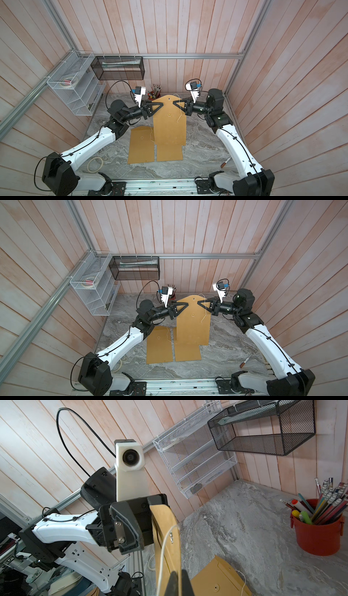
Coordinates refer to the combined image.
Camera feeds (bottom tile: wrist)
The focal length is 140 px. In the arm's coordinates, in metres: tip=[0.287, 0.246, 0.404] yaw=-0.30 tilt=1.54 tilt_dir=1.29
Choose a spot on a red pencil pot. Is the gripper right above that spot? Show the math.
Red pencil pot: pixel (316, 535)
Spot straight below the gripper: (180, 579)
Gap right in the picture ≈ 0.234 m
Gap up in the picture ≈ 0.218 m
Picture right, in the arm's axes = (cos(yaw), sin(yaw)) = (cos(-0.30), sin(-0.30)) = (0.955, -0.296)
Picture up, in the arm's axes = (-sin(yaw), cos(yaw)) = (0.296, 0.955)
Move = gap right × picture right + gap up × picture up = 0.234 × (0.955, -0.296) + 0.218 × (0.296, 0.955) = (0.288, 0.139) m
Goal = tip + move = (0.287, 0.246) + (0.288, 0.139) = (0.575, 0.385) m
Distance to move = √(0.288² + 0.139²) = 0.320 m
Lined up (within 0.02 m)? 0.320 ≥ 0.02, so no
